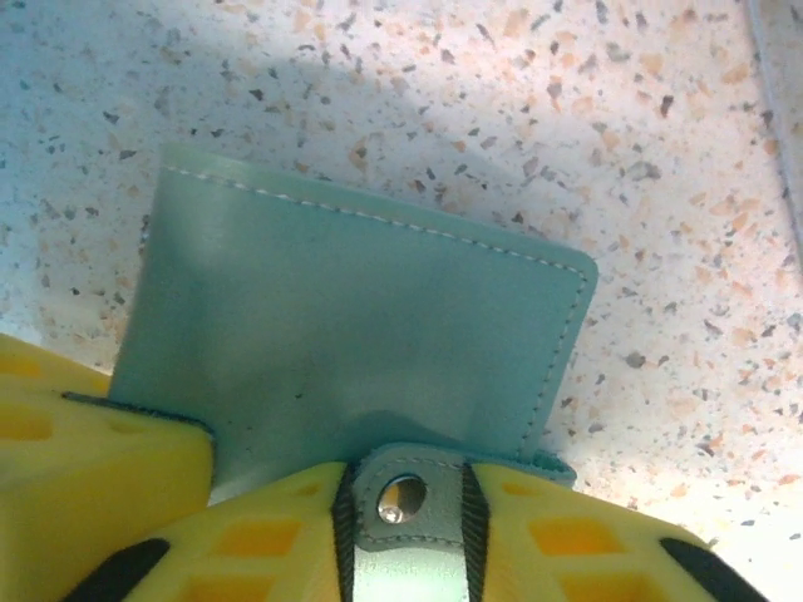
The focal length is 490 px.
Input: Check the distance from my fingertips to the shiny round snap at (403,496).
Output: 0.4 cm
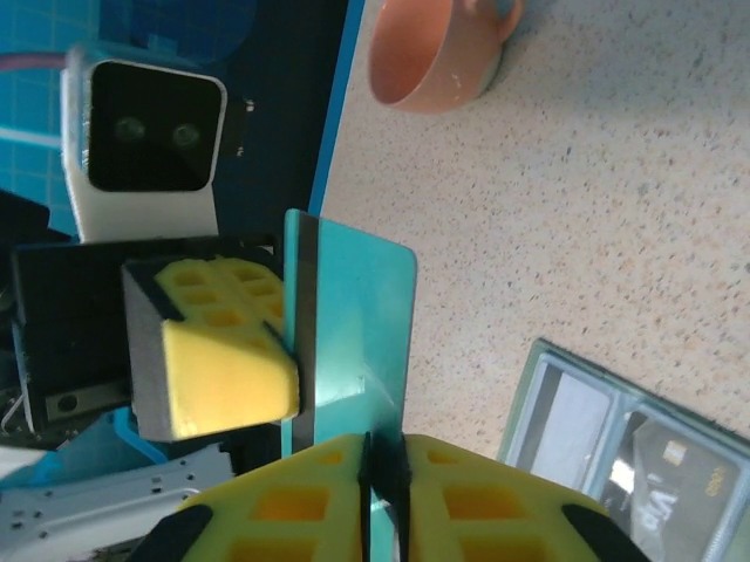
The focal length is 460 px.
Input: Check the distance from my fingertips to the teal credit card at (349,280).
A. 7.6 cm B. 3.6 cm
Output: B
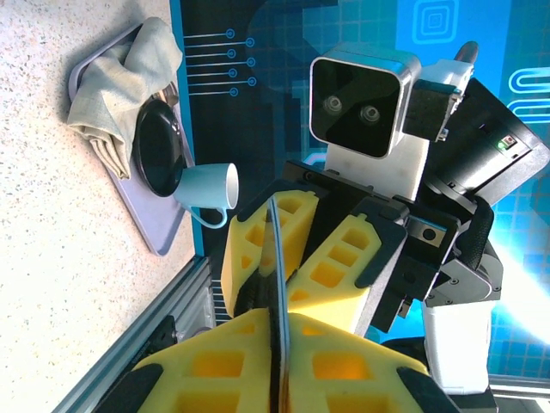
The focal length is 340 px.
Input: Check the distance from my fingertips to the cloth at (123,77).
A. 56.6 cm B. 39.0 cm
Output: B
